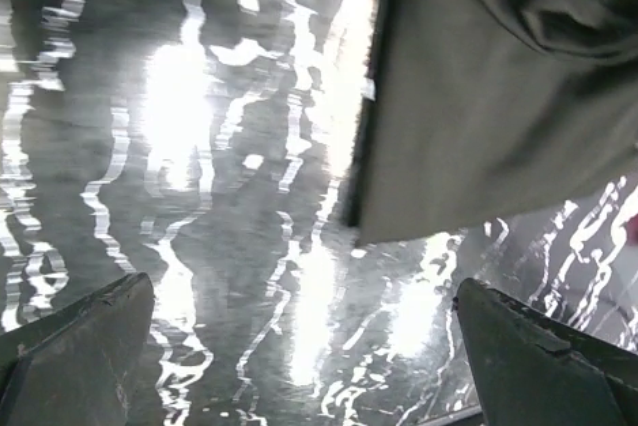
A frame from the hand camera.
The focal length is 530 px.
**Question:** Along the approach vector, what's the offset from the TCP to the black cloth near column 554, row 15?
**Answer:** roughly 11.8cm

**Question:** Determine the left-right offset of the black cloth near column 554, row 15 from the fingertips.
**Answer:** right by 9.8cm

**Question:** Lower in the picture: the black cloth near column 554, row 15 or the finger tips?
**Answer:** the finger tips

